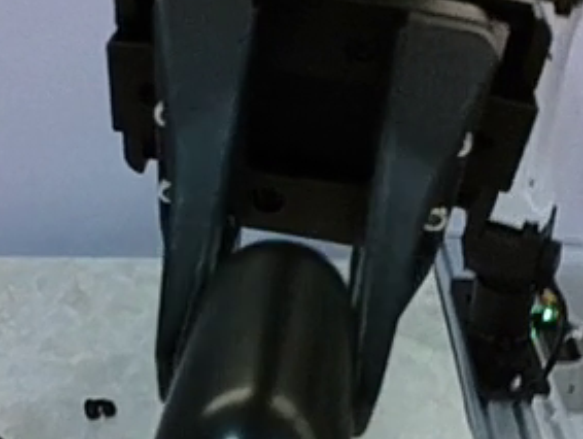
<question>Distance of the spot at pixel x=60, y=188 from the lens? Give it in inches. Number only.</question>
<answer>34.0</answer>
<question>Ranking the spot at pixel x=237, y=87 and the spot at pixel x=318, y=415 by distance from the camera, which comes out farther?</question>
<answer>spot at pixel x=237, y=87</answer>
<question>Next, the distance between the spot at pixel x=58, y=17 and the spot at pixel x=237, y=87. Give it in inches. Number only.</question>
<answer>28.7</answer>
